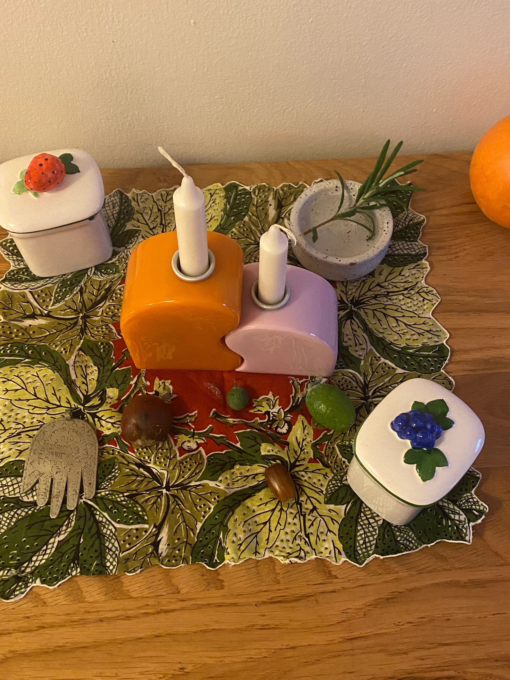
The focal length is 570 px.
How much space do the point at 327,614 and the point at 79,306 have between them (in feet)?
1.49

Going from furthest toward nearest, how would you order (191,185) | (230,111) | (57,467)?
(230,111), (57,467), (191,185)

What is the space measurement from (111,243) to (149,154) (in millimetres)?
163

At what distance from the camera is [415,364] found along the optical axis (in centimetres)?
67

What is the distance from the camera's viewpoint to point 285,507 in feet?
1.95

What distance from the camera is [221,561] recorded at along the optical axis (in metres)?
0.57

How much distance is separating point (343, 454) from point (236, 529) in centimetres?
14

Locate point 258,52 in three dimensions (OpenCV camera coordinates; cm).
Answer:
(1, -35, 69)

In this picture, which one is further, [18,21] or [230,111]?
[230,111]

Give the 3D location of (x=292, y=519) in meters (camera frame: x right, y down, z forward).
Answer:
(0.04, 0.18, 0.59)

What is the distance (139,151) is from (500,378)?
22.6 inches

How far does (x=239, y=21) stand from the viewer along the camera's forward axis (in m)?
0.65

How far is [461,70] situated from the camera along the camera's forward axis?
0.72 meters

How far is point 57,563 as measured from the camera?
0.57m

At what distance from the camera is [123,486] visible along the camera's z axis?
609 mm

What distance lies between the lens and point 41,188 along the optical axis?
650 mm

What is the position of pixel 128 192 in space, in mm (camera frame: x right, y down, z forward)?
(-176, -207, 809)

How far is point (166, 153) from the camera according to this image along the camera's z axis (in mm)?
480

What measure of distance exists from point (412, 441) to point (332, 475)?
124 millimetres

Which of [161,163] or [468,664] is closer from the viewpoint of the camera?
[468,664]

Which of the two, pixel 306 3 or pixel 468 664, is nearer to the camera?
pixel 468 664

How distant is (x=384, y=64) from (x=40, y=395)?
576 millimetres

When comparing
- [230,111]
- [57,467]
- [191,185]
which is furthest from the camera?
[230,111]
